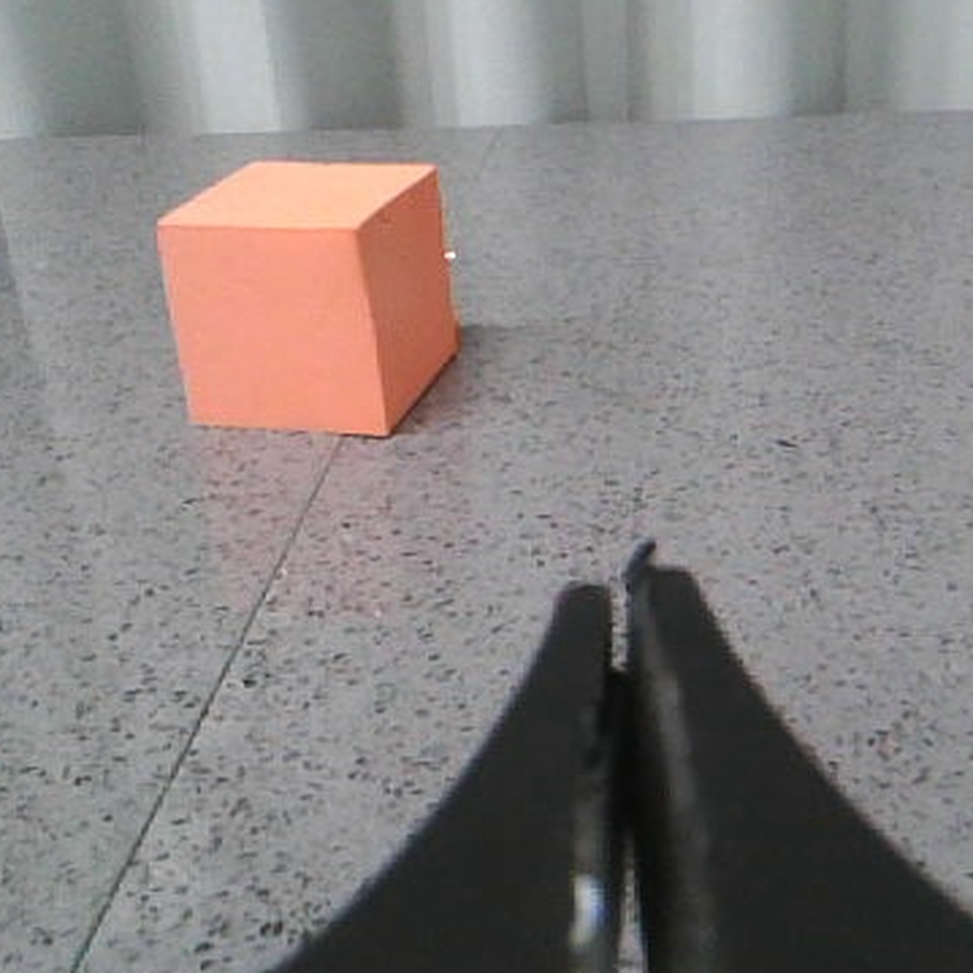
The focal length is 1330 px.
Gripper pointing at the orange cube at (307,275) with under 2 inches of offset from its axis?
No

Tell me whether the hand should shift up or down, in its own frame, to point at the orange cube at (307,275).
Down

